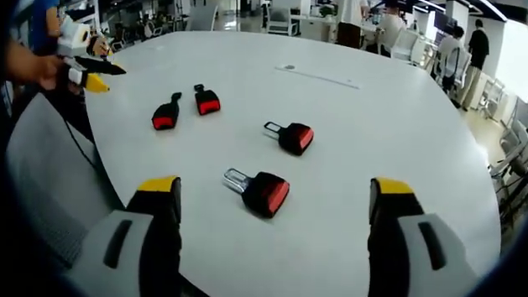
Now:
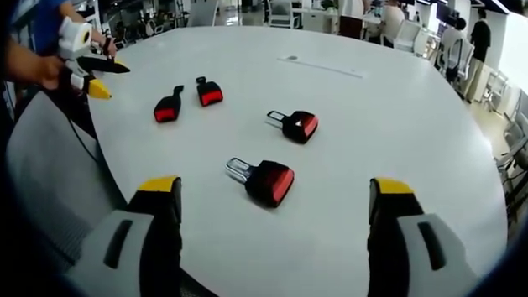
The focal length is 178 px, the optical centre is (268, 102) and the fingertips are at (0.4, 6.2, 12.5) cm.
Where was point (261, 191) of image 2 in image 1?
[257, 202]
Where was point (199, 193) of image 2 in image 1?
[198, 200]
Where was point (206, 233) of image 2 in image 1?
[204, 239]
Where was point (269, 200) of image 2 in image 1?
[265, 211]
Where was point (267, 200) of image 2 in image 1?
[263, 211]
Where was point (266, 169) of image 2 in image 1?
[262, 180]
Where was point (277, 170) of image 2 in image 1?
[273, 182]
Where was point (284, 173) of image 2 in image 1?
[279, 185]
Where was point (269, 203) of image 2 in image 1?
[265, 214]
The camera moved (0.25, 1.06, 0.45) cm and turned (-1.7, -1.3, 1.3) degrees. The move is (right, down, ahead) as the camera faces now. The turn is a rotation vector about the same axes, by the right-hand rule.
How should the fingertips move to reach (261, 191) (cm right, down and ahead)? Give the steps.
Same point in image 1: (257, 202)
Lens distortion: too large to triangulate
Estimated depth ≈ 18.0 cm
Right of the camera ≈ -0.8 cm
Down from the camera ≈ 10.0 cm
From the fingertips = (right, down, depth) - fingertips = (-0.8, 10.0, 18.0) - (0.4, 6.2, 12.5) = (-1.2, 3.8, 5.5) cm
Would closing now pinch that exact spot? no
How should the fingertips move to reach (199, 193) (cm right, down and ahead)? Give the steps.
Same point in image 1: (198, 200)
Lens distortion: too large to triangulate
Estimated depth ≈ 19.5 cm
Right of the camera ≈ -8.9 cm
Down from the camera ≈ 11.8 cm
From the fingertips = (right, down, depth) - fingertips = (-8.9, 11.8, 19.5) - (0.4, 6.2, 12.5) = (-9.3, 5.6, 7.0) cm
Would closing now pinch that exact spot? no
